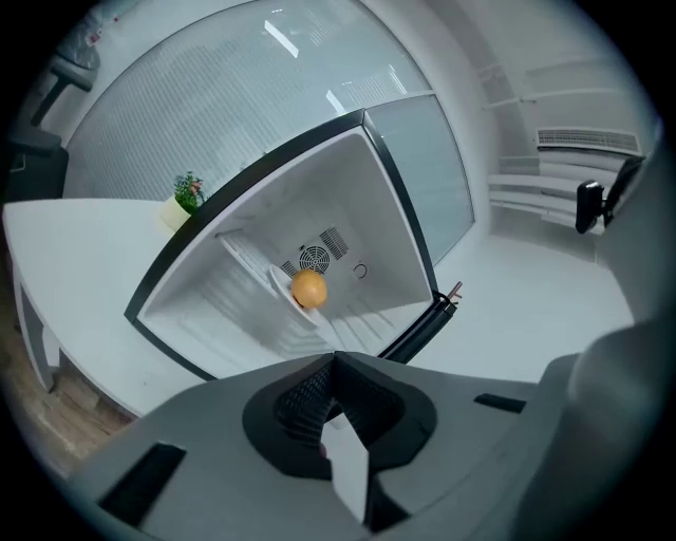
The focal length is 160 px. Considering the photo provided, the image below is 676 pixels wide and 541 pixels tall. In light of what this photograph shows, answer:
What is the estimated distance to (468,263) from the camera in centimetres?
111.6

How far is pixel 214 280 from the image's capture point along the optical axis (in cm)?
31.7

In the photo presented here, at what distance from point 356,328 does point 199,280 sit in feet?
1.276

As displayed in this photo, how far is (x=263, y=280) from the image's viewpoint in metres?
0.221

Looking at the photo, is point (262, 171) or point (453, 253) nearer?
point (262, 171)

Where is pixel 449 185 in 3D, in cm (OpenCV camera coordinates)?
(77.2, -59.0, 89.3)

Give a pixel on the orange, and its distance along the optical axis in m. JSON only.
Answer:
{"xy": [310, 287], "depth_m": 0.272}

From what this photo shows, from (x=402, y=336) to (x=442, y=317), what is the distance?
97mm

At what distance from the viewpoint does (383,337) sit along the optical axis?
33.4 centimetres

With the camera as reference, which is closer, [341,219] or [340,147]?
[340,147]

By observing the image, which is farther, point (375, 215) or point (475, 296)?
point (475, 296)

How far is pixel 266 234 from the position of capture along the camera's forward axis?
1.152 ft

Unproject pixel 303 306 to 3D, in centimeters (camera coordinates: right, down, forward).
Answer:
(-6.2, 6.6, 28.1)

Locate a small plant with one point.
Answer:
[188, 192]

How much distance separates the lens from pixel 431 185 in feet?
2.762

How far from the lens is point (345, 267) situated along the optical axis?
0.457 meters

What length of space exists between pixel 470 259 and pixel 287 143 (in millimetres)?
1549

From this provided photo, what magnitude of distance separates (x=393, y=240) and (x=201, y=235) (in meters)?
0.300

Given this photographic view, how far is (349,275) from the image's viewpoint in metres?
0.469
